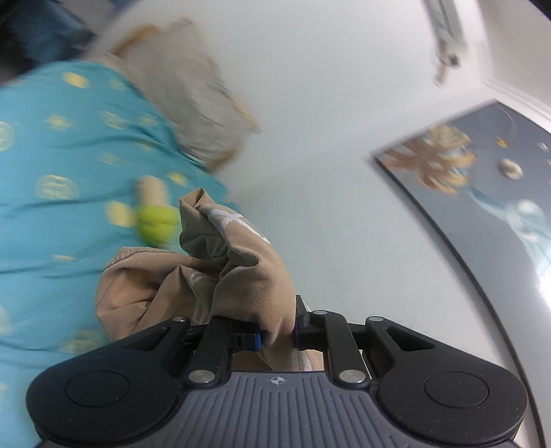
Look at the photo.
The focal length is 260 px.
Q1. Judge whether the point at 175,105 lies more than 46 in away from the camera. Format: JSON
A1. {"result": false}

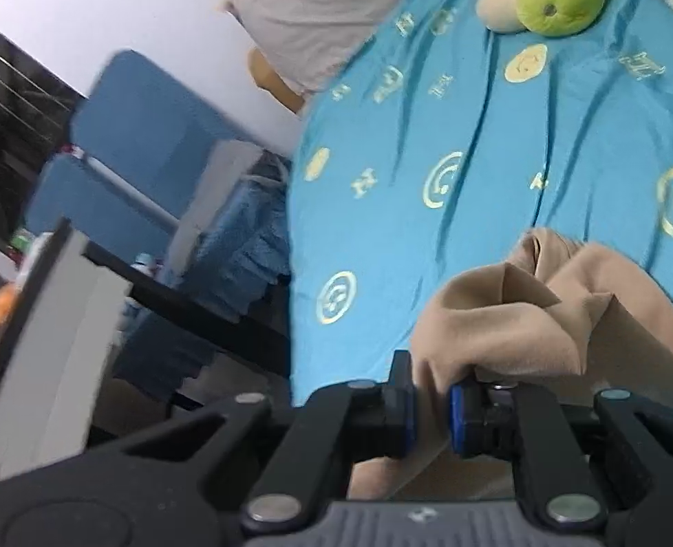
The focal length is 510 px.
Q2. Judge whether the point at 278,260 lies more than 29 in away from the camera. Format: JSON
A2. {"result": true}

